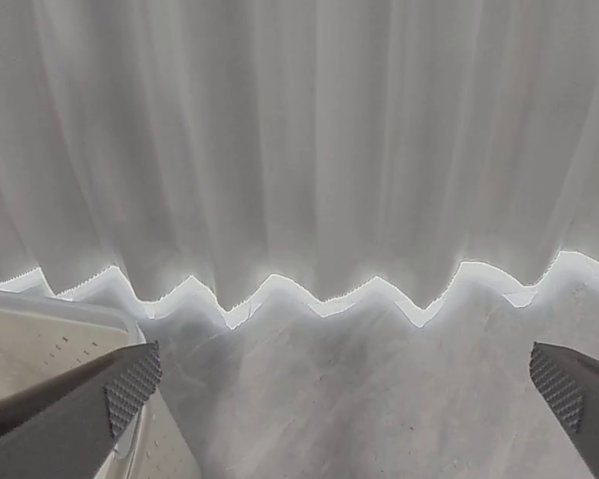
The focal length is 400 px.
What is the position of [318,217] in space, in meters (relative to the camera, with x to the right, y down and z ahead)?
(0.032, -0.037, 0.686)

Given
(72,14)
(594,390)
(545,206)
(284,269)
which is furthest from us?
(284,269)

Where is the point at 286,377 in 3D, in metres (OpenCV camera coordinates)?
(-0.025, 0.250, 0.729)

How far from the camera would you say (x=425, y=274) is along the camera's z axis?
760 millimetres

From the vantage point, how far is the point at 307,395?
70.0 centimetres

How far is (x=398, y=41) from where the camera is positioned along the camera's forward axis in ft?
1.681

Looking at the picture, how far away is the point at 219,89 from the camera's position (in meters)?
0.546

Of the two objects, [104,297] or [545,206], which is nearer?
[545,206]

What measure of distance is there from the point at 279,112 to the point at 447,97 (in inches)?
10.45

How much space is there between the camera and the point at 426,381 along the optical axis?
69.7 centimetres

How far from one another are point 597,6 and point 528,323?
61.2 cm

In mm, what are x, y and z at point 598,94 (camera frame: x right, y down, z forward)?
(478, -211, 505)

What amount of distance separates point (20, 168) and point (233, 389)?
0.567 meters

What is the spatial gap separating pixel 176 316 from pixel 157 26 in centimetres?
57.7

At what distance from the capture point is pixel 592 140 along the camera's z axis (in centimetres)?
55.8

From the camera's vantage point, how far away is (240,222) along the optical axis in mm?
705

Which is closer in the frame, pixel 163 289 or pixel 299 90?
pixel 299 90

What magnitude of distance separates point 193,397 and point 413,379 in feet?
1.270

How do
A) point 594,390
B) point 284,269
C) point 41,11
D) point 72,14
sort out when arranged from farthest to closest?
point 284,269 > point 41,11 > point 72,14 > point 594,390

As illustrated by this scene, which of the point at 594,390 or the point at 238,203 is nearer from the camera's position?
the point at 594,390

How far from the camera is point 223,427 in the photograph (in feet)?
2.166

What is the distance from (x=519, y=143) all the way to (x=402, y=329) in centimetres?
42.0

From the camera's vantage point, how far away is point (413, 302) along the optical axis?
808 mm
